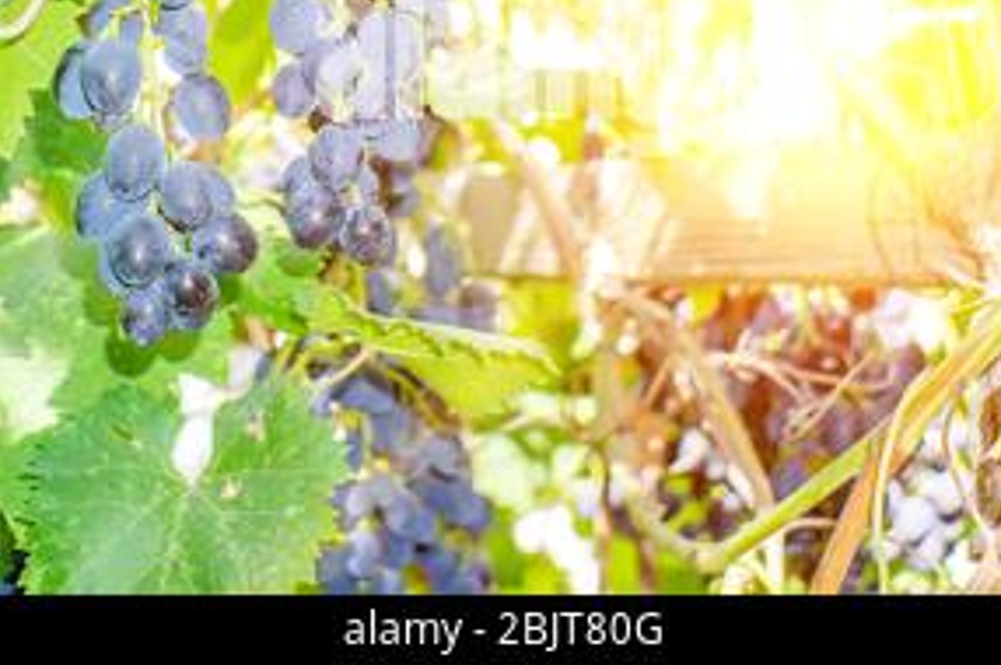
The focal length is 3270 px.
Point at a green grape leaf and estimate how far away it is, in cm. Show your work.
Location: (173, 516)
Edges: (12, 516), (341, 477)
Apparent size = √((341 − 12)² + (516 − 477)²) = 331 px
Actual size ≈ 11.1 cm
Distance from the camera = focal length × actual size ÷ apparent size = 3270 × 11.1 ÷ 331 = 109.7 cm
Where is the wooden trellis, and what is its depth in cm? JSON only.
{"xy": [764, 215], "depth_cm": 137.8}
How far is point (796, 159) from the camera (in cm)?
135.8
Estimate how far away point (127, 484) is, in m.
1.09
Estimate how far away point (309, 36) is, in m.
1.01
